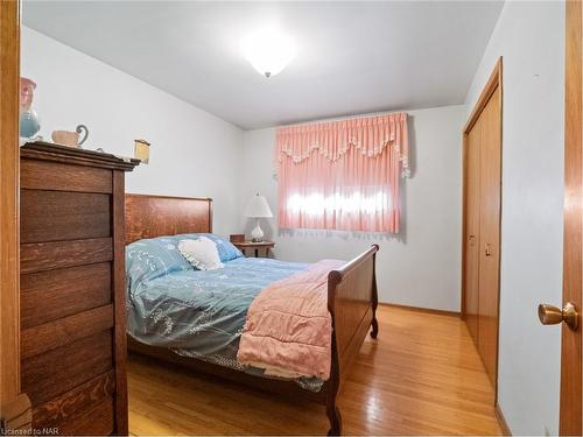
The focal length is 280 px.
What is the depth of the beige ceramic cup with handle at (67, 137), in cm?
93.4
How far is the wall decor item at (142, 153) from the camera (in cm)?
193.1
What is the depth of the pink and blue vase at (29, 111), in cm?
82.8
